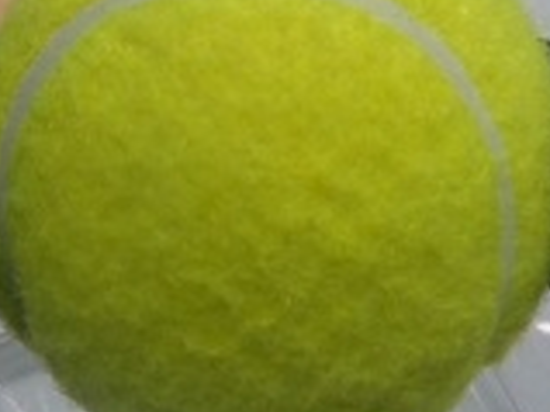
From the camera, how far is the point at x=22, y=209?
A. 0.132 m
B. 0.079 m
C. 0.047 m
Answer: B.
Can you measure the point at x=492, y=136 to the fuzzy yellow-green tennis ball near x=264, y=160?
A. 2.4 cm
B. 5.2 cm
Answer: A.
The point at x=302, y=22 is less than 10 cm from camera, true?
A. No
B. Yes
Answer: B.
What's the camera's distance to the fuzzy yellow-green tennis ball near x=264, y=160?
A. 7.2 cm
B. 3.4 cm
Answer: A.
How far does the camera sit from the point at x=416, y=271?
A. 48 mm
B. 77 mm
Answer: B.
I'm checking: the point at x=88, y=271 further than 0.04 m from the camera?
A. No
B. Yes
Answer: B.
